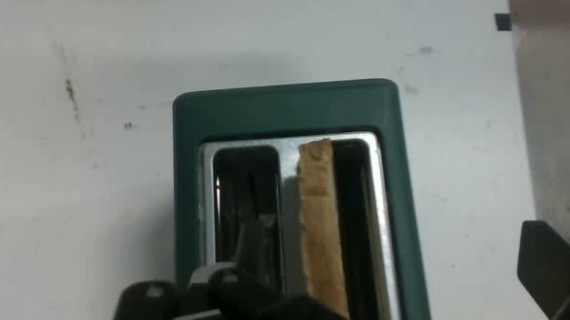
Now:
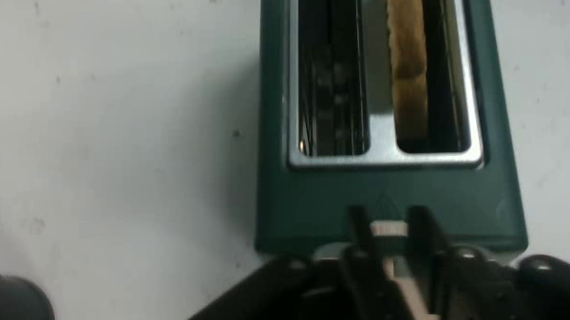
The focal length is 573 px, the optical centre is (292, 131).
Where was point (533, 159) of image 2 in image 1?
[464, 299]
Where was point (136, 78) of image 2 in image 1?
[45, 222]
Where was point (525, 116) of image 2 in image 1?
[455, 251]
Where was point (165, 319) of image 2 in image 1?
out of view
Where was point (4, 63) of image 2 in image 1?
out of view
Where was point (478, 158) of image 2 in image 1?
out of view
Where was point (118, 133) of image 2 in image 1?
[26, 290]
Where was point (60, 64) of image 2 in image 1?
out of view
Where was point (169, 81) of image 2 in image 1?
[82, 224]
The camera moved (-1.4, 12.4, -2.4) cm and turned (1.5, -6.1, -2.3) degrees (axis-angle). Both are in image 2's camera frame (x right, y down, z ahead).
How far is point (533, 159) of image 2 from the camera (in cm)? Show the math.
Match in image 1: (464, 299)
Lens distortion: small
Corrected for the turn = (464, 299) rotated by (-1.5, 6.1, 2.3) degrees = (527, 331)
Shift in y = 331 - 159 = 172 px
Pixels from centre = 331 - 131 = 200 px
Depth = (focal length * move down - pixels from centre * move ahead) / shift = (573 * 12.4 - 200 * (-2.4)) / 172 = (7105.2 - (-480)) / 172 = 7585.2 / 172 = 44.1 cm
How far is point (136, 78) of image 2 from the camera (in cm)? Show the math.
Match in image 1: (45, 222)
Lens distortion: small
Corrected for the turn = (45, 222) rotated by (-1.5, 6.1, 2.3) degrees = (110, 225)
Shift in y = 225 - 78 = 147 px
Pixels from centre = 225 - 131 = 94 px
Depth = (focal length * move down - pixels from centre * move ahead) / shift = (573 * 12.4 - 94 * (-2.4)) / 147 = (7105.2 - (-225.6)) / 147 = 7330.8 / 147 = 49.9 cm
